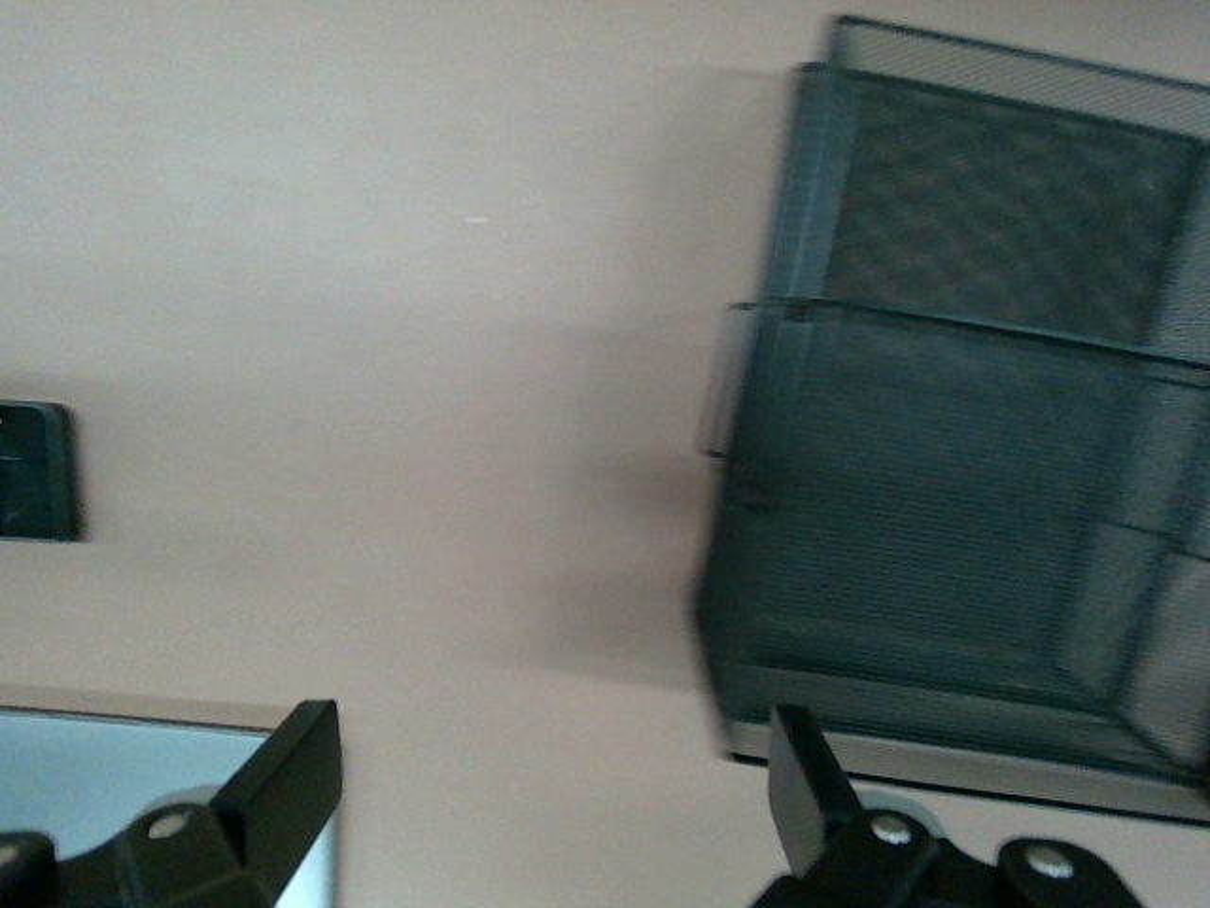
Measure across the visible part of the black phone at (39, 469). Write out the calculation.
Real size ≈ 8.5 cm
Edges: (39, 403), (39, 540)
Apparent size = 540 - 403 = 137 px
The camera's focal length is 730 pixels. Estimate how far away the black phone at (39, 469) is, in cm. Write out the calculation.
Distance from the camera = focal length × real size / apparent size = 730 × 8.5 / 137 = 45.3 cm
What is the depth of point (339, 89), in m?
0.408
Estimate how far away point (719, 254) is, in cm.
42.7
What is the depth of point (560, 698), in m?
0.477
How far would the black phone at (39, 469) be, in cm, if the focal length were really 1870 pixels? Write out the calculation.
Distance from the camera = focal length × real size / apparent size = 1870 × 8.5 / 137 = 116.0 cm
